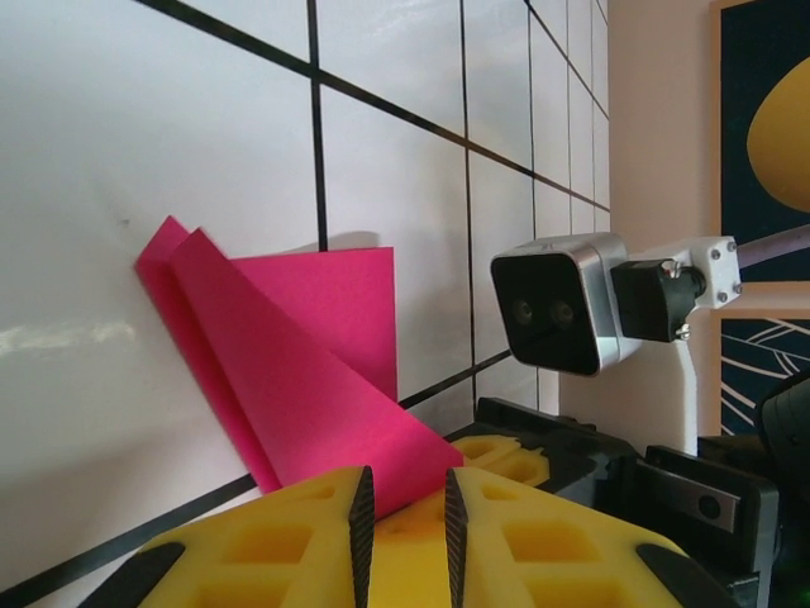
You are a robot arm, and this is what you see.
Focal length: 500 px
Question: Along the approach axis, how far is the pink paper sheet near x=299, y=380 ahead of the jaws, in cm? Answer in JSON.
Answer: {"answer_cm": 2.3}

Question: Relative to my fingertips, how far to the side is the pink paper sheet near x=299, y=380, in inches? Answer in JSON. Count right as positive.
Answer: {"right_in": -1.0}

